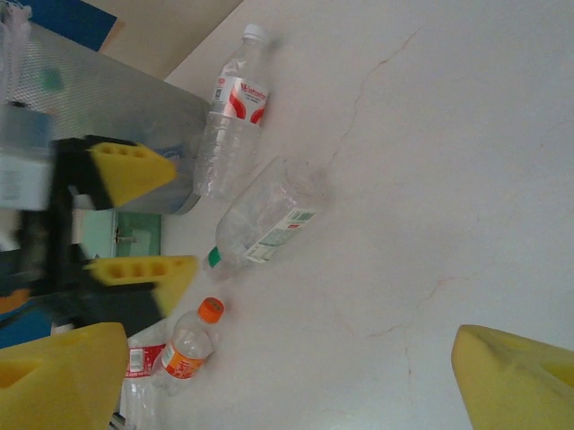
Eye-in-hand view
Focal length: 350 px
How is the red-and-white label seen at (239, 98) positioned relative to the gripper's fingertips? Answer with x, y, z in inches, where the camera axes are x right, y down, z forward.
(-2.2, -6.9, 13.3)

